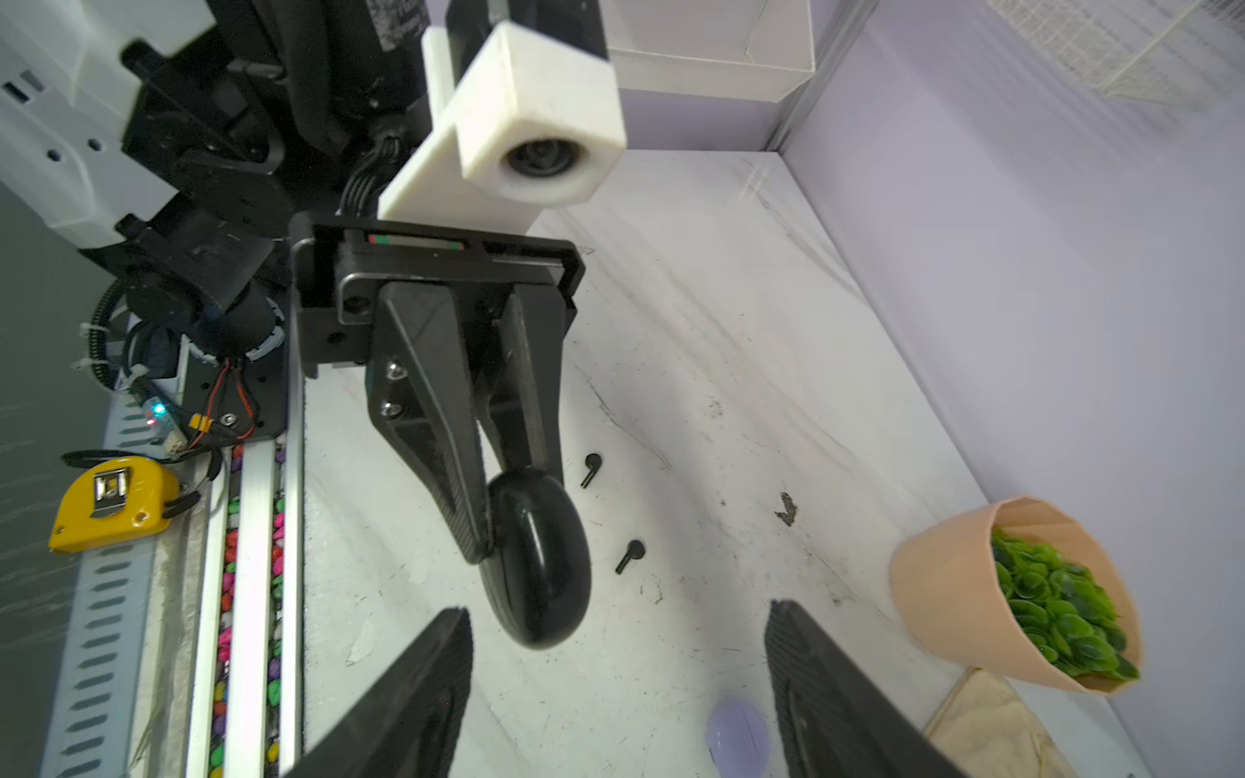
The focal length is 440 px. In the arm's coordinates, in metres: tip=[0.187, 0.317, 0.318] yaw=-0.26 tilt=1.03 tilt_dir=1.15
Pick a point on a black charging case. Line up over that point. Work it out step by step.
Black charging case: at (539, 559)
Where the gripper would land: (583, 632)
Gap right in the picture ≈ -0.015 m
Gap up in the picture ≈ 0.016 m
Picture right, in the arm's axes = (cos(yaw), sin(yaw)) = (cos(-0.26), sin(-0.26)) = (0.966, -0.257)
Picture up, in the arm's axes = (-sin(yaw), cos(yaw)) = (0.257, 0.966)
Move = gap right × picture right + gap up × picture up = -0.015 × (0.966, -0.257) + 0.016 × (0.257, 0.966) = (-0.010, 0.019) m
Goal = tip + move = (0.187, 0.317) + (-0.010, 0.019) = (0.177, 0.336) m
Length of the move = √((-0.010)² + 0.019²) = 0.021 m
Already lined up (within 0.02 m)? 0.021 ≥ 0.02, so no
